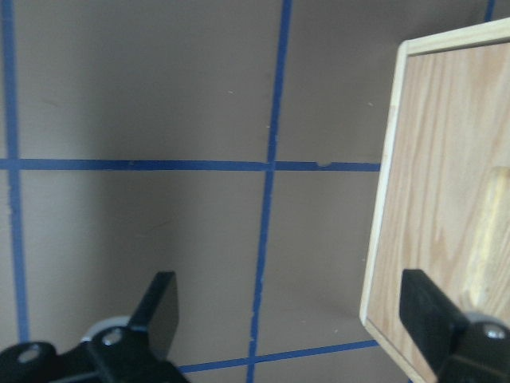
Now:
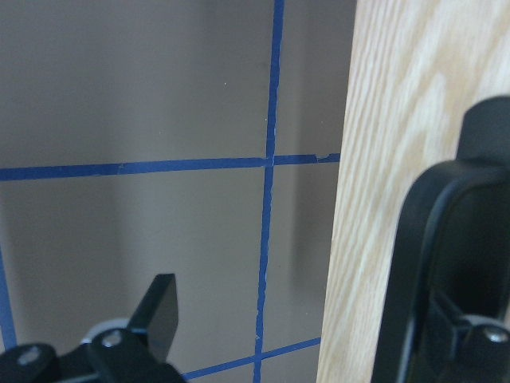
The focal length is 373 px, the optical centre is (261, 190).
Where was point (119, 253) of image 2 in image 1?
[123, 240]
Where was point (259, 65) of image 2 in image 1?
[263, 75]
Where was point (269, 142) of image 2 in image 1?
[271, 148]
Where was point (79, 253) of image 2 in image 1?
[88, 236]
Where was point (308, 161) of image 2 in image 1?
[309, 168]
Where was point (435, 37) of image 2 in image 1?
moved
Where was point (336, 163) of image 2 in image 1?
[339, 172]
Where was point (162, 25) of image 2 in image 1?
[174, 36]
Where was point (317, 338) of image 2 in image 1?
[312, 349]
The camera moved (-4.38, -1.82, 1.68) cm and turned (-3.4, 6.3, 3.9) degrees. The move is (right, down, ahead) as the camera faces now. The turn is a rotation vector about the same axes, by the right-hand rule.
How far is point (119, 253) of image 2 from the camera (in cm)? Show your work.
In image 1: (123, 240)
Lens distortion: small
Without the rotation = (123, 240) rotated by (3.4, -6.3, -3.9) degrees = (79, 231)
Shift in x = 79 − 119 = -40 px
Pixels from centre = 79 − 261 = -182 px
Depth = (focal length × move right − pixels from centre × move ahead) / shift = (373 × (-4.38) − (-182) × 1.68) / (-40) = (-1633.74 − (-305.76)) / (-40) = -1327.98 / (-40) = 33.2 cm
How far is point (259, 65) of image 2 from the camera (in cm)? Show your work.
In image 1: (263, 75)
Lens distortion: small
Without the rotation = (263, 75) rotated by (3.4, -6.3, -3.9) degrees = (213, 51)
Shift in x = 213 − 259 = -46 px
Pixels from centre = 213 − 261 = -48 px
Depth = (focal length × move right − pixels from centre × move ahead) / shift = (373 × (-4.38) − (-48) × 1.68) / (-46) = (-1633.74 − (-80.64)) / (-46) = -1553.1 / (-46) = 33.8 cm
